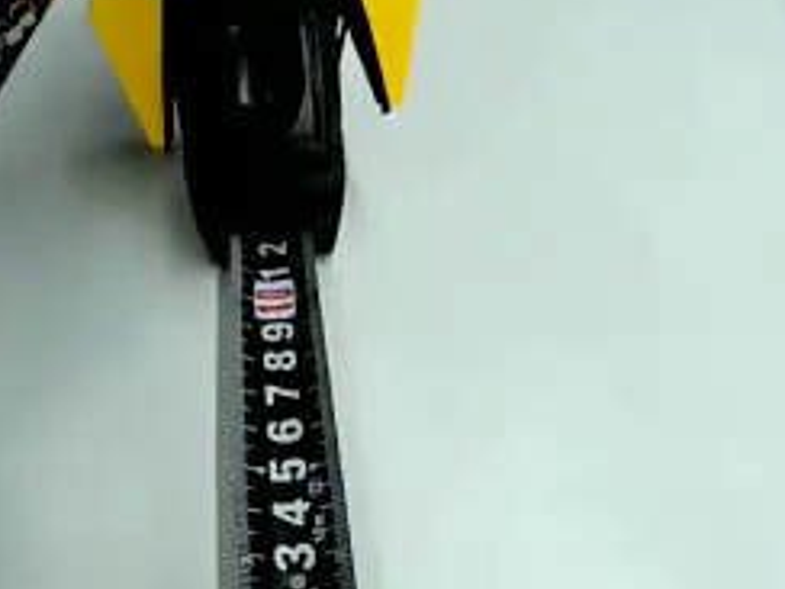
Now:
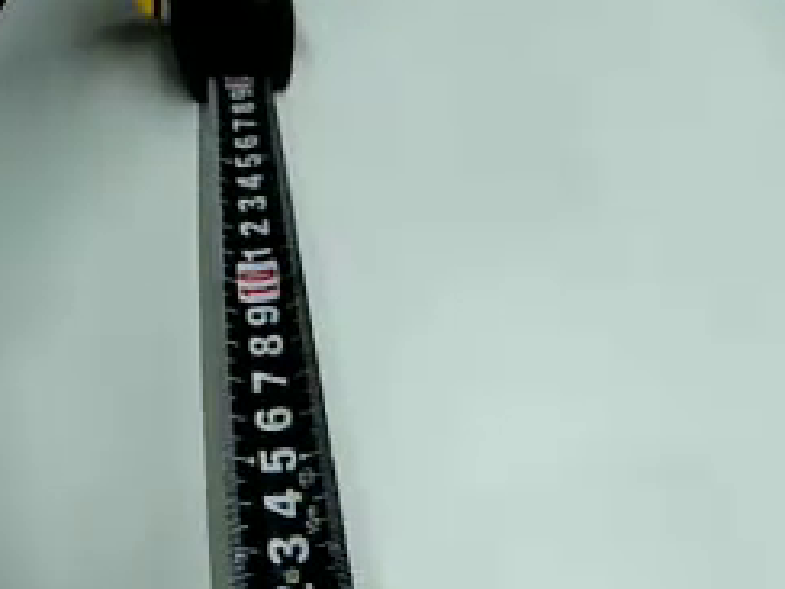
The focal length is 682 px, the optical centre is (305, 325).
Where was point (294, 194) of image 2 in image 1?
[339, 409]
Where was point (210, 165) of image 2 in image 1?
[234, 364]
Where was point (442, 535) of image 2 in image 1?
out of view
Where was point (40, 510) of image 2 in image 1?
out of view
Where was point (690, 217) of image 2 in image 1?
out of view
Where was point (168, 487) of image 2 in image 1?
out of view
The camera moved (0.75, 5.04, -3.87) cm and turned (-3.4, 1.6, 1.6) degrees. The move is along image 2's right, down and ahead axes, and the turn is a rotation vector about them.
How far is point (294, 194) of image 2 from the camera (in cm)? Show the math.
In image 1: (339, 409)
Lens distortion: small
With the camera's turn undone = (339, 409) rotated by (3.4, -1.6, -1.6) degrees = (322, 367)
Shift in y = 367 - 194 = 173 px
Pixels from centre = 367 - 325 = 42 px
Depth = (focal length * move down - pixels from centre * move ahead) / shift = (682 * 5.04 - 42 * (-3.87)) / 173 = (3437.28 - (-162.54)) / 173 = 3599.82 / 173 = 20.8 cm
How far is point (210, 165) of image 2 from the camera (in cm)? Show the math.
In image 1: (234, 364)
Lens distortion: small
With the camera's turn undone = (234, 364) rotated by (3.4, -1.6, -1.6) degrees = (215, 326)
Shift in y = 326 - 165 = 161 px
Pixels from centre = 326 - 325 = 1 px
Depth = (focal length * move down - pixels from centre * move ahead) / shift = (682 * 5.04 - 1 * (-3.87)) / 161 = (3437.28 - (-3.87)) / 161 = 3441.15 / 161 = 21.4 cm
